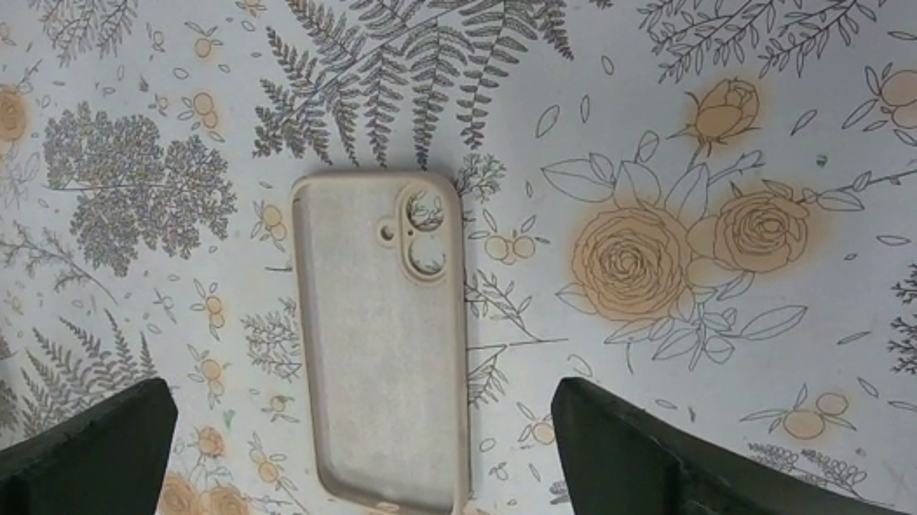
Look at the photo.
gripper tip distance to the phone case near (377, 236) - 14 cm
